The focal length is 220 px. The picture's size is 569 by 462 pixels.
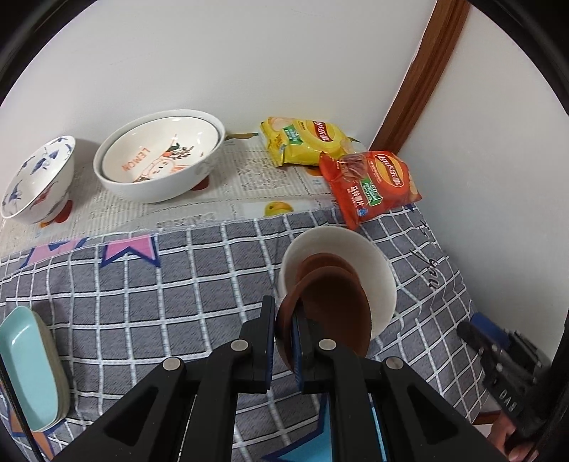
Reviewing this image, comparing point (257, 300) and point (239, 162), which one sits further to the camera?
point (239, 162)

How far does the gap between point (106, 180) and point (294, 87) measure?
358 millimetres

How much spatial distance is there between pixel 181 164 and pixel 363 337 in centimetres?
32.2

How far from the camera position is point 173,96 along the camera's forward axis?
0.889ft

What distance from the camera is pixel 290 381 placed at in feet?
0.58

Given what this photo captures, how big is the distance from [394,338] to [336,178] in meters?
0.23

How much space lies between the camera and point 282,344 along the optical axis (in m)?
0.10

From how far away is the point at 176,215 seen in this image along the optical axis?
0.25 m

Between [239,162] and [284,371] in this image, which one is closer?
[284,371]

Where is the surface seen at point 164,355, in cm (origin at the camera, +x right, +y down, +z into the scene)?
(-11.4, 10.5, 17.2)

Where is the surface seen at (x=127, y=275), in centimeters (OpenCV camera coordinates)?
(-17.4, 3.2, 20.1)

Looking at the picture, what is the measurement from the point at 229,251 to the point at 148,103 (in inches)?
11.75

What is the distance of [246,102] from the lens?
0.34m

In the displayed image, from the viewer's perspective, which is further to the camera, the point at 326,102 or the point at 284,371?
the point at 326,102

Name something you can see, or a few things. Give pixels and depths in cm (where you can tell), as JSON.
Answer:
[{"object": "big lemon-print bowl", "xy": [159, 160], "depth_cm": 28.7}, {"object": "blue-bird bowl", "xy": [35, 181]}]

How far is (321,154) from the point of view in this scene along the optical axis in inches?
12.27

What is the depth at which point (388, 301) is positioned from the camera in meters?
0.20

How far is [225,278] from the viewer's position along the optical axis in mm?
229
